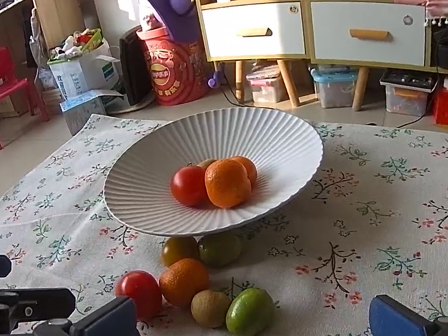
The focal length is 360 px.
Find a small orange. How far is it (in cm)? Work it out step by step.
Pixel: (226, 181)
Edges: (220, 160), (234, 206)
Size in the image = sqrt((234 - 220)**2 + (206 - 160)**2) = 48 px
True size ~ 4.1 cm
Depth = focal length * true size / size in the image = 360 * 4.1 / 48 = 30.7 cm
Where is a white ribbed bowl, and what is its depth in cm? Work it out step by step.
Pixel: (283, 146)
Edges: (106, 203), (320, 138)
Size in the image = sqrt((320 - 106)**2 + (203 - 138)**2) = 224 px
True size ~ 20.5 cm
Depth = focal length * true size / size in the image = 360 * 20.5 / 224 = 32.9 cm
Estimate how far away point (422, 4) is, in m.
0.846
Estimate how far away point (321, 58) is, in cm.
109.6
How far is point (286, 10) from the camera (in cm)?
102.7
